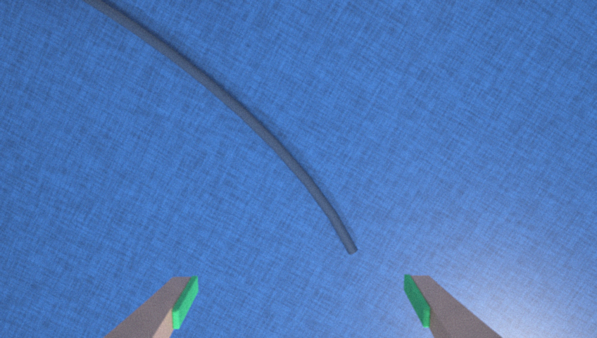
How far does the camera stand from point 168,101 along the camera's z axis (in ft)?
0.867

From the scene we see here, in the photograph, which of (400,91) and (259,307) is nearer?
(400,91)

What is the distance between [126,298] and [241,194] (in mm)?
104

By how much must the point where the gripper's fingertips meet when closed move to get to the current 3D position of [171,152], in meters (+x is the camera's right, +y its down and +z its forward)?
(-0.079, -0.049, 0.120)

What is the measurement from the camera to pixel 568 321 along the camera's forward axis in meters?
0.284

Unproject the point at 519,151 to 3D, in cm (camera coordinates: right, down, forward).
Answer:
(13.4, -1.1, 26.6)

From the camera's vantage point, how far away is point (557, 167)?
0.268 m

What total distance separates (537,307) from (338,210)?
144mm

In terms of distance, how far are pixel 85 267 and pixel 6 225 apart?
0.056m

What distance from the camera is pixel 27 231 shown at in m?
0.279

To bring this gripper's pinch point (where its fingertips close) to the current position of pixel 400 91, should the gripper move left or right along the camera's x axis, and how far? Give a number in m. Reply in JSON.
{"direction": "right", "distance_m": 0.060}

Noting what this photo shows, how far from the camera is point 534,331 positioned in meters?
0.285

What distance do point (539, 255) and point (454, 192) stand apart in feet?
0.226

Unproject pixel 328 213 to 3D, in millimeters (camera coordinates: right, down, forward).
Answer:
(18, 27, 268)

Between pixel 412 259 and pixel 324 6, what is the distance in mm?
164

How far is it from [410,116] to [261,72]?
0.305ft

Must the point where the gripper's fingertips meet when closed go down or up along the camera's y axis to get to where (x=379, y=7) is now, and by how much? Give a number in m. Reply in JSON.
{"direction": "up", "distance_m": 0.132}

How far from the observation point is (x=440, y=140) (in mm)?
266

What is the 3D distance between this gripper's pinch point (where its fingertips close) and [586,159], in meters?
0.215

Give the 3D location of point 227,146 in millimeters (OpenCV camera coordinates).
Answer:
(-43, -14, 268)

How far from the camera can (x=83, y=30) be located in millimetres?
258

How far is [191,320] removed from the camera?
287 millimetres

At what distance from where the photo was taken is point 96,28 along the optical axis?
0.847 feet
